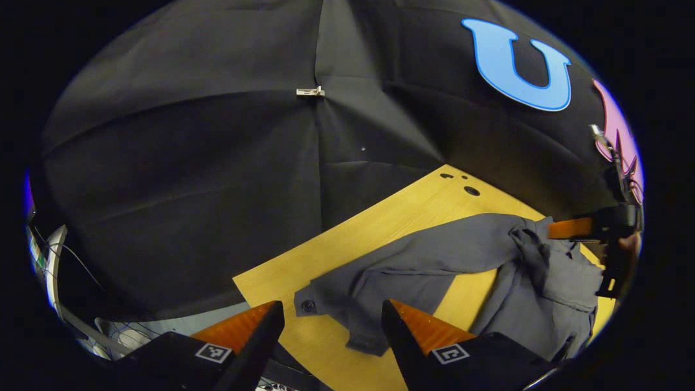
Input: Tell me the distance from the camera to the spot at pixel (315, 307). Answer in m. Roughly is fine.
Output: 0.21
Input: Tell me if the yellow wooden table at (334, 357) is farther away than the grey long-sleeved garment at (438, 254). Reply YES or NO.
Output: NO
Input: Tell me how far into the scene the spot at pixel (164, 148) sits, measured from the camera. Answer in m. Roughly is fine.
Output: 0.36
Input: The spot at pixel (227, 331) is how far from the camera? Answer in m. Roughly is fine.
Output: 0.08
Input: camera to the spot at pixel (329, 346) distance pls
Answer in m. Roughly is fine.
Output: 0.17
Input: Based on this photo, what's the distance between the grey long-sleeved garment at (438, 254) and the yellow wooden table at (334, 357)? Answer in m. Roughly is fine.
Output: 0.24
